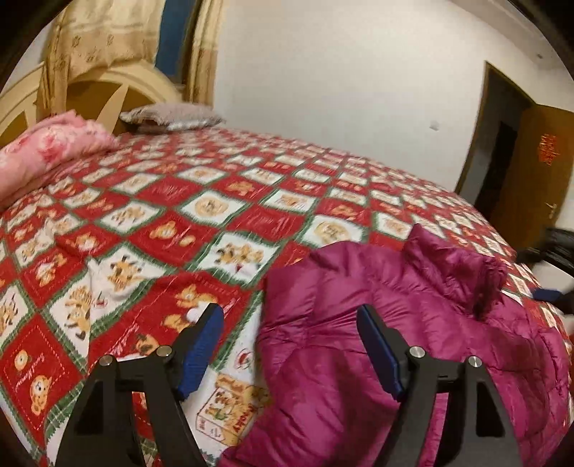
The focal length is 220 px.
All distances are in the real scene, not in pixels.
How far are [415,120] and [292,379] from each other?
6.887 feet

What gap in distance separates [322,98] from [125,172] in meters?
1.68

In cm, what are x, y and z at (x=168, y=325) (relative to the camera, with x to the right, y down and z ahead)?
(-9.7, 6.2, 15.1)

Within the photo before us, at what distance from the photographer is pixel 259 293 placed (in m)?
0.20

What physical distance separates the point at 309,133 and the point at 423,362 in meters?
1.92

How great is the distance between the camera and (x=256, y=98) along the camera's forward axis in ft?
5.18

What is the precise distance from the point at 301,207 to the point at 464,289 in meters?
0.27

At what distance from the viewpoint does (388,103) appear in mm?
1447

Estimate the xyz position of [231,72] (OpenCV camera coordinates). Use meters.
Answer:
(-0.507, -1.522, 1.442)

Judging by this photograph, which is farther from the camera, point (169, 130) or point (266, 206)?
point (169, 130)

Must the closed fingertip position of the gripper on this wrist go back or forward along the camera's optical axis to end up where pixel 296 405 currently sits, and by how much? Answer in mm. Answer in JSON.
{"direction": "back", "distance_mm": 37}

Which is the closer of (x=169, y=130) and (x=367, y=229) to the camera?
(x=367, y=229)

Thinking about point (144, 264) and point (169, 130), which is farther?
point (169, 130)

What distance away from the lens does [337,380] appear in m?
0.11

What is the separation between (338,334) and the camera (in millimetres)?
138

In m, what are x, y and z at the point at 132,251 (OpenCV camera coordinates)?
(-0.178, 0.004, 0.206)

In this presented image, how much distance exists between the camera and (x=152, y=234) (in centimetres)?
24.0

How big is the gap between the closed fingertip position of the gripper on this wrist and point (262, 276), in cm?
9.0

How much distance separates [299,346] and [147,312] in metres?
0.13

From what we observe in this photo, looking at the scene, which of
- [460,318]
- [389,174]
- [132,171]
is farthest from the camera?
[389,174]

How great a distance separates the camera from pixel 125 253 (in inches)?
7.86

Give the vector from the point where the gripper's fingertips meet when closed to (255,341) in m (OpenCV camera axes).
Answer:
(-0.025, 0.035, 0.025)

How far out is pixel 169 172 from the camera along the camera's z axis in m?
0.40

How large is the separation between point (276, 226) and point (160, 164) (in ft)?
1.21

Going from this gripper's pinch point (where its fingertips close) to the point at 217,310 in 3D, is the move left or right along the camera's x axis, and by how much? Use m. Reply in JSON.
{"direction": "left", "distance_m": 0.037}

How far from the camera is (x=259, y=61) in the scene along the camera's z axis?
1.38m

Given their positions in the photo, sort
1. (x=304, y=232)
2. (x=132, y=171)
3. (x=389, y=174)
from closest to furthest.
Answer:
(x=304, y=232), (x=132, y=171), (x=389, y=174)
